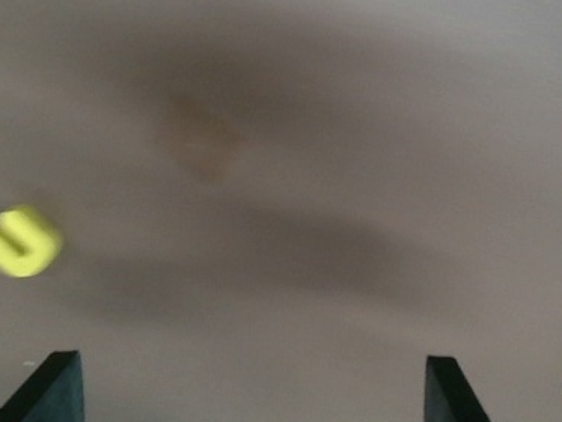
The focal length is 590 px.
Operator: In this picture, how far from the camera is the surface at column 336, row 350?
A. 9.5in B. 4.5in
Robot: A.
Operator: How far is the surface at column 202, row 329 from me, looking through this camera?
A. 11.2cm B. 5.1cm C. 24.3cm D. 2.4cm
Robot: C.
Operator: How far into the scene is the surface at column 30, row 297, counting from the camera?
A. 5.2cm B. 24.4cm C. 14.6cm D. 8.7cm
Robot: B.
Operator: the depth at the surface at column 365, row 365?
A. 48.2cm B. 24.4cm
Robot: B.
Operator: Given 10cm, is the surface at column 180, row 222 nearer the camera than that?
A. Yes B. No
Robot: B.
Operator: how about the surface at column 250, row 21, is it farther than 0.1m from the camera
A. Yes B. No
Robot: A.
